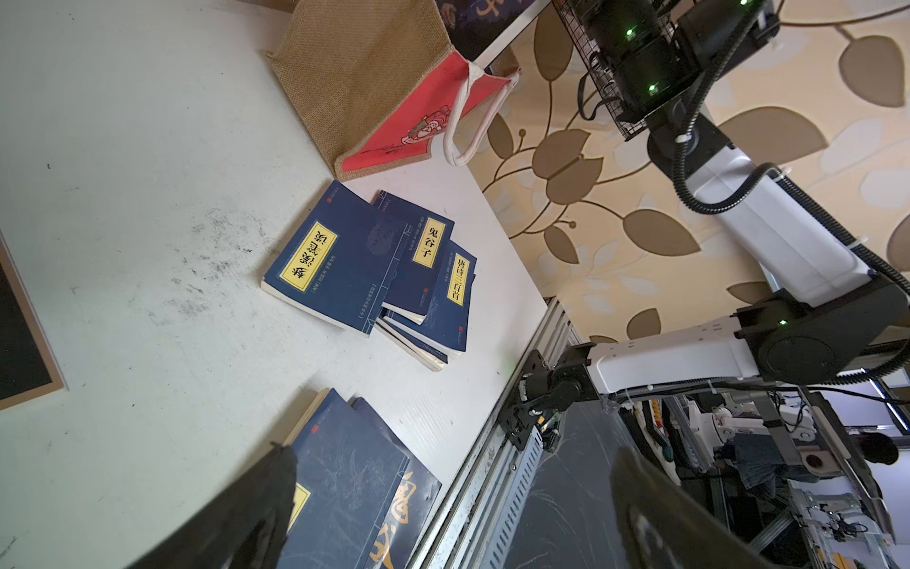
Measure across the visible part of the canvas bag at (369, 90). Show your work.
Real size ~ 32.7 cm
Edge pixels: (285, 90), (511, 90)
Size in pixels = 511 - 285 = 226 px
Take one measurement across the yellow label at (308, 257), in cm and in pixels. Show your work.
Real size ~ 8.4 cm
Edge pixels: (291, 285), (327, 229)
Size in pixels = sqrt((327 - 291)**2 + (285 - 229)**2) = 67 px
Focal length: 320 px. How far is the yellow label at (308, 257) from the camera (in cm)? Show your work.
Depth = focal length * real size / size in pixels = 320 * 8.4 / 67 = 40.1 cm
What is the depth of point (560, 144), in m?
0.696
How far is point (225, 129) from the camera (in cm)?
38.0
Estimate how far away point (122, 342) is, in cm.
26.1
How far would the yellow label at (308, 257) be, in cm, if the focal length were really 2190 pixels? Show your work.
Depth = focal length * real size / size in pixels = 2190 * 8.4 / 67 = 274.6 cm
